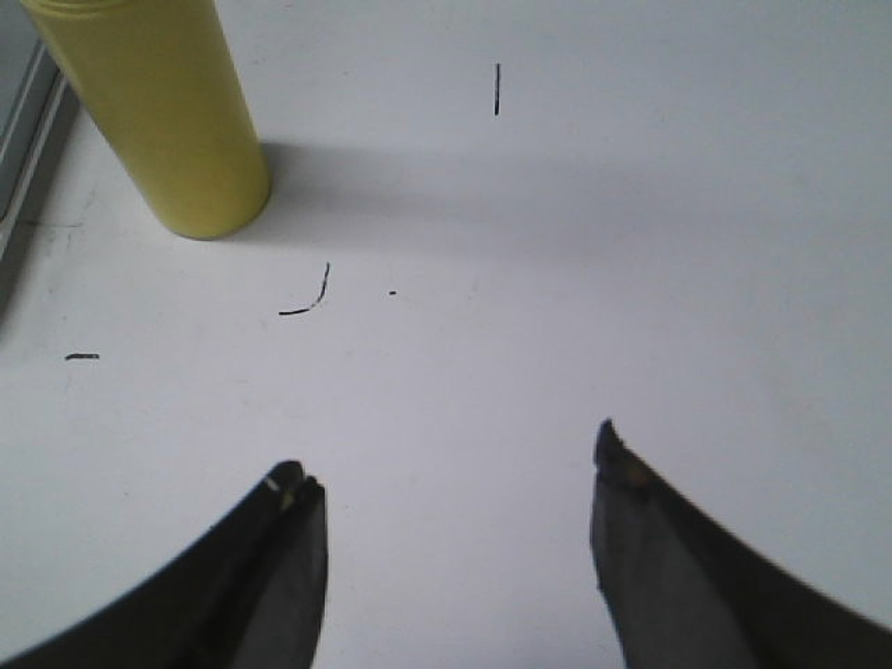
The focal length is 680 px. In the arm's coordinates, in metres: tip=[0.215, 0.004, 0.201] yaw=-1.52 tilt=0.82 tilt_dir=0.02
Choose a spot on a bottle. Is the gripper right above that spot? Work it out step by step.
Bottle: at (147, 63)
Spot straight below the gripper: (444, 600)
Offset right in the picture ≈ -0.106 m
Offset up in the picture ≈ 0.172 m
Picture right, in the arm's axes = (cos(yaw), sin(yaw)) = (cos(-1.52), sin(-1.52)) = (0.051, -0.999)
Picture up, in the arm's axes = (-sin(yaw), cos(yaw)) = (0.999, 0.051)
Move = offset right × picture right + offset up × picture up = -0.106 × (0.051, -0.999) + 0.172 × (0.999, 0.051) = (0.166, 0.115) m
Goal = tip + move = (0.215, 0.004) + (0.166, 0.115) = (0.381, 0.119) m
Distance to move = √(0.166² + 0.115²) = 0.202 m
Lined up (within 0.02 m)? 0.202 ≥ 0.02, so no
